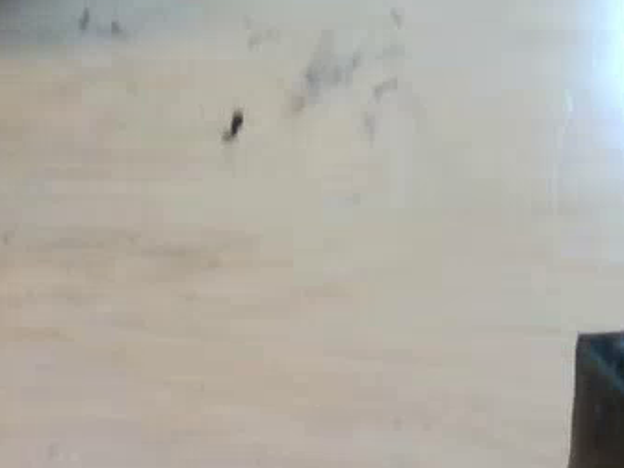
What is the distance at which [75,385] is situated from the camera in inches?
13.34

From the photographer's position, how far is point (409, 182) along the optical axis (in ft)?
1.253

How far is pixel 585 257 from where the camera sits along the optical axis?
0.361 m

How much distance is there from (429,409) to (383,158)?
0.096 metres

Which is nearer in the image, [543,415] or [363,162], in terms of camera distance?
[543,415]

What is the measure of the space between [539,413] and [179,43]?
194mm

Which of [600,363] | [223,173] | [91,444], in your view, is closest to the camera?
[600,363]

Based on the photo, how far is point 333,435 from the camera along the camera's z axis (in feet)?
1.071

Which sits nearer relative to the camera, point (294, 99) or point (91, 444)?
point (91, 444)

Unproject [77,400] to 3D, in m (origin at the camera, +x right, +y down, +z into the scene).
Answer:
(-0.070, 0.050, 0.336)

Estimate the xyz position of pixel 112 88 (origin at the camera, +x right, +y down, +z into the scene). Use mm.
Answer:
(-74, -54, 414)

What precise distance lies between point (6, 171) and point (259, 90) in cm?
9.5

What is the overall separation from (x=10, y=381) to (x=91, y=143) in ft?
0.318

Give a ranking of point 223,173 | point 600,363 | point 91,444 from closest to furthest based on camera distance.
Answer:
1. point 600,363
2. point 91,444
3. point 223,173

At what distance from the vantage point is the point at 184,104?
1.337 feet

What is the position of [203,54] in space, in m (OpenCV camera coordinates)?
(-0.041, -0.068, 0.423)

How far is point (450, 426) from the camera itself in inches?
12.88

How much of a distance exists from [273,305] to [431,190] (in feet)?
0.223

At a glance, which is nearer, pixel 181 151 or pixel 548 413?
pixel 548 413

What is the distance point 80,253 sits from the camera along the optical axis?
14.51 inches

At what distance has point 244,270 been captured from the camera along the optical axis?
0.362 meters

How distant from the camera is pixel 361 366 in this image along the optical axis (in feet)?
1.113

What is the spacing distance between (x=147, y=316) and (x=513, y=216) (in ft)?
0.398
